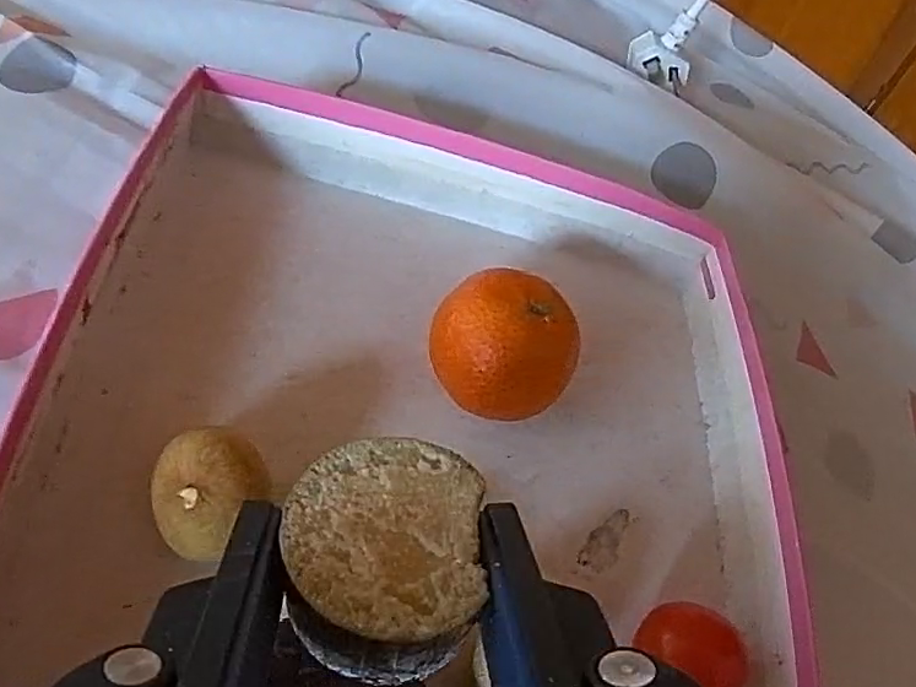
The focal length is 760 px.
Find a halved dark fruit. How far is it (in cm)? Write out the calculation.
Position in the image: (381, 557)
Edge pixels: (285, 562), (480, 559)
Size in pixels = √((480 − 285)² + (562 − 559)²) = 195 px
Actual size ≈ 2.7 cm
Distance from the camera = focal length × actual size / size in pixels = 760 × 2.7 / 195 = 10.5 cm
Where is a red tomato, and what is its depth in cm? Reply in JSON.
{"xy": [694, 649], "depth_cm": 15.3}
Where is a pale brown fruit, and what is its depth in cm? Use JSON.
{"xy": [204, 477], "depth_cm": 14.9}
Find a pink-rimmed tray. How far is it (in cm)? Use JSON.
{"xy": [737, 318], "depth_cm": 22.6}
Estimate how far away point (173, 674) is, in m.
0.073
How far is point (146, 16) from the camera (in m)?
0.281
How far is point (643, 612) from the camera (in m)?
0.181
